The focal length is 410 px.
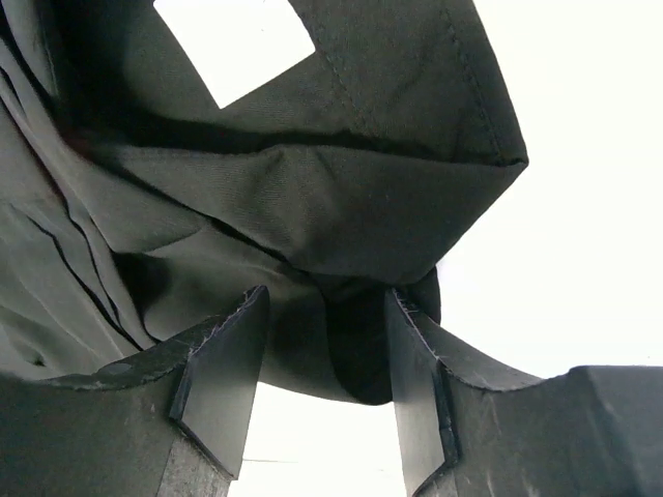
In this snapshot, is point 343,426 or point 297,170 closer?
point 297,170

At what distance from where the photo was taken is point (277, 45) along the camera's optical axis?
102 mm

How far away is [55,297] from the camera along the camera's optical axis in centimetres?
19.4

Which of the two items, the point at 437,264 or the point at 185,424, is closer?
the point at 185,424

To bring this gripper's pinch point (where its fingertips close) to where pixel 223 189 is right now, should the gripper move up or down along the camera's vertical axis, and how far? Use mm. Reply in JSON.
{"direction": "up", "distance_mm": 36}

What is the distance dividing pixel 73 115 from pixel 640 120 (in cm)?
15.4

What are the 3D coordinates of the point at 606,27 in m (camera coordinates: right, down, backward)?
(0.053, -0.043, -0.080)

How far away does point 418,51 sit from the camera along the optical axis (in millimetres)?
95

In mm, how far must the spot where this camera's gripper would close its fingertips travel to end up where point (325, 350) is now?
20

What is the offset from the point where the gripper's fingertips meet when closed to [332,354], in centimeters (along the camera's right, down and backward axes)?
(0.3, 2.1, -0.2)

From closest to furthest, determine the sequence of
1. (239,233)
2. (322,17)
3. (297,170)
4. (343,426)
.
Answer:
(322,17), (297,170), (239,233), (343,426)

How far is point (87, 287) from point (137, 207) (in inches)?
2.93

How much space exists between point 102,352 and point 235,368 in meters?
0.135

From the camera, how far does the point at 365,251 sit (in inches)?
4.96

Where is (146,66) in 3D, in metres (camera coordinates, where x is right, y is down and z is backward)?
(-0.056, -0.051, -0.116)

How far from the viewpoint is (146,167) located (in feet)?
0.422

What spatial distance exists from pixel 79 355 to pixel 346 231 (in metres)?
0.170

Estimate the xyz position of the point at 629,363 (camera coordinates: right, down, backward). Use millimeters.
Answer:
(92, 38, -128)

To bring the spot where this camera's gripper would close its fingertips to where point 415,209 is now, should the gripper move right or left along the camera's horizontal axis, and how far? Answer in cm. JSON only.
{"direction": "right", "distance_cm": 2.7}

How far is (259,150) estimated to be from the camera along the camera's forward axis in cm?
12.0

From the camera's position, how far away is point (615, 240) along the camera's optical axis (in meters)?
0.105

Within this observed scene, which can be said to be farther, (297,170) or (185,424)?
(297,170)

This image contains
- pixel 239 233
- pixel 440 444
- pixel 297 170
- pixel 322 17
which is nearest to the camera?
pixel 440 444

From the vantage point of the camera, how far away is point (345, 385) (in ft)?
0.499

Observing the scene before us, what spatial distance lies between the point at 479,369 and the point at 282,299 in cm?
8.7

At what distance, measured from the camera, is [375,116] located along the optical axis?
10.6 centimetres
